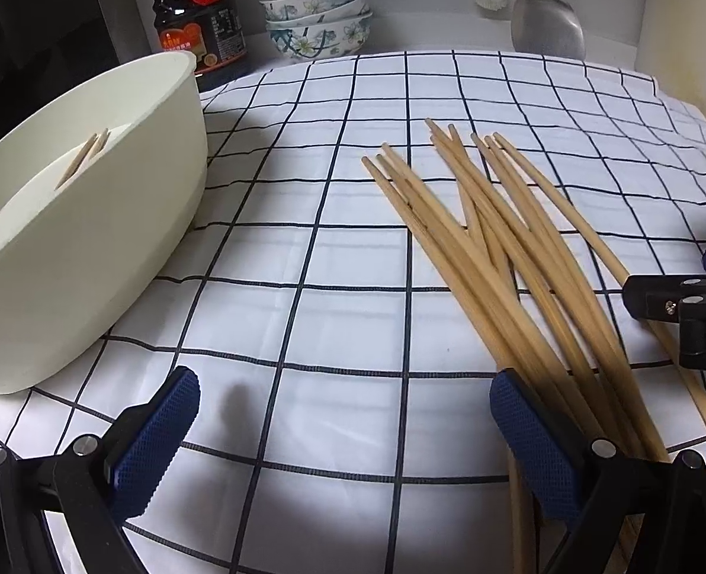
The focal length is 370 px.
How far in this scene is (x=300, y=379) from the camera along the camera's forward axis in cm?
13.1

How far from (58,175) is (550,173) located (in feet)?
1.26

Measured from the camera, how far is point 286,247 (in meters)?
0.17

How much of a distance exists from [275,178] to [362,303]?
4.24 inches

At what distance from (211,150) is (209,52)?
0.17m

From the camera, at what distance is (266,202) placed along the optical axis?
0.20 meters

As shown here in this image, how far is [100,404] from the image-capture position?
123 millimetres

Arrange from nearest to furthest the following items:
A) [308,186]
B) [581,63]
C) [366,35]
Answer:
[308,186], [581,63], [366,35]

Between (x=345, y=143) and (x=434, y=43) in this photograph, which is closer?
(x=345, y=143)

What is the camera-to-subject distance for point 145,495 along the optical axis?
0.07m

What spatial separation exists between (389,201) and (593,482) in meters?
0.16

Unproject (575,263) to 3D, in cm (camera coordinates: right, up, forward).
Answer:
(10.3, 1.0, 14.6)

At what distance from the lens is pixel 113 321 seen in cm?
14.3

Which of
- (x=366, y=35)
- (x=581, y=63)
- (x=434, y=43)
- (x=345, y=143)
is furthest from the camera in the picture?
(x=434, y=43)

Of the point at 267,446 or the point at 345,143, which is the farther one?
the point at 345,143

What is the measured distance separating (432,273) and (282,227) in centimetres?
8.0

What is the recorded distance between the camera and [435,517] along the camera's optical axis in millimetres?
95

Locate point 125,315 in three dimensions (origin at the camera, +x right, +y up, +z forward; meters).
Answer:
(-0.112, -0.015, 0.153)

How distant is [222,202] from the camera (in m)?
0.20

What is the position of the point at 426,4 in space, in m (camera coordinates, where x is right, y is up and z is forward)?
(0.095, 0.349, 0.345)

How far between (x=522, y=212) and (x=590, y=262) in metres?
0.04

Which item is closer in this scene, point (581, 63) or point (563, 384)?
point (563, 384)

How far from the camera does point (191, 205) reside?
17.5cm
